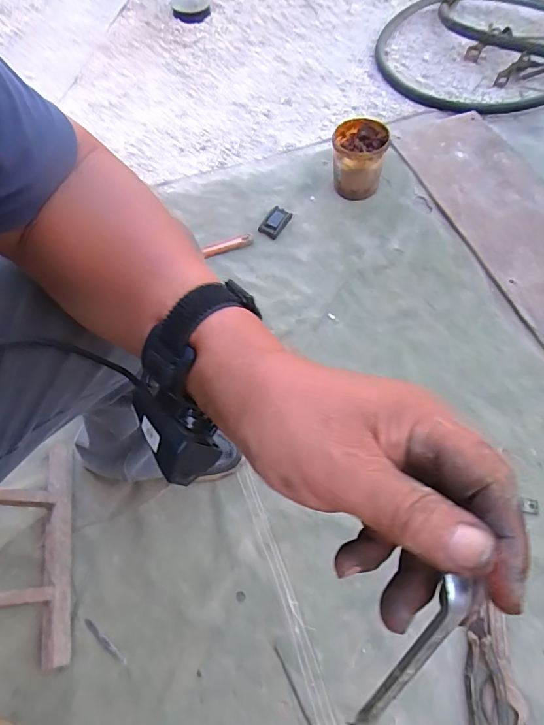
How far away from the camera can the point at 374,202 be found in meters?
1.003

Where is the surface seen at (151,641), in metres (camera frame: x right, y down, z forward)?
(-0.172, 0.398, 0.619)

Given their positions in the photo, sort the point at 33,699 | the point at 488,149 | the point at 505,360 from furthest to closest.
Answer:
the point at 488,149 > the point at 505,360 > the point at 33,699

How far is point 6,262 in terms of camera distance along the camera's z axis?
34.0 centimetres

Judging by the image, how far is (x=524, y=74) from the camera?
3.517 feet

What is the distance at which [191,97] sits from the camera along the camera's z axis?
1306 mm

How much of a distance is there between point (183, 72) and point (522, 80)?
3.229ft

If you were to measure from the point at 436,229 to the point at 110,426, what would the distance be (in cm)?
78.3

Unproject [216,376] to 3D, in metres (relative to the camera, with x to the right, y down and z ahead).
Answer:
(-0.027, 0.007, 0.213)

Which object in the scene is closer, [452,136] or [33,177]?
[33,177]

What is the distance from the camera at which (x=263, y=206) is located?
104.7 cm

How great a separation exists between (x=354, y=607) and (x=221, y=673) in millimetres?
206

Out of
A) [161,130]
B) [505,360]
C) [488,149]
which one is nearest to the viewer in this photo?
[505,360]

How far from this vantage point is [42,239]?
27.2 cm

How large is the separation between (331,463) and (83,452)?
0.560 metres

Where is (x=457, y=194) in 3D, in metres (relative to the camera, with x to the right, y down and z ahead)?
(0.426, -0.387, 0.997)

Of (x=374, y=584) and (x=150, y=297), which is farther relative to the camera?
(x=374, y=584)

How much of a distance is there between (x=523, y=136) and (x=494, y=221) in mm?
285

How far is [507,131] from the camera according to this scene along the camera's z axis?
1.056 metres

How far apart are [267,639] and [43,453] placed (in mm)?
480

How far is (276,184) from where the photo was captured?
1.078m

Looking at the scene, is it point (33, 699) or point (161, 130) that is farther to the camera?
point (161, 130)

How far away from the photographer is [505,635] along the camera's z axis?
59.6cm
